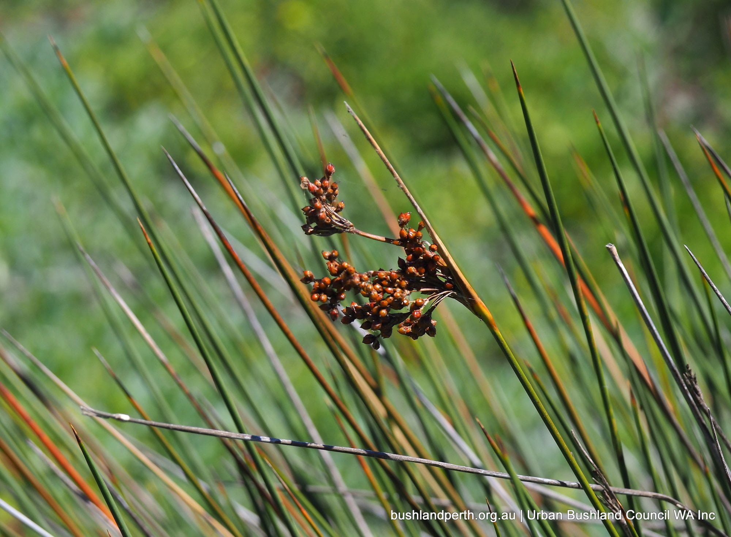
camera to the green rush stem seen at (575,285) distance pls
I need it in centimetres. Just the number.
30.1
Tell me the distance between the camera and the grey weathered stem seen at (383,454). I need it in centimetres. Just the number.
31.3
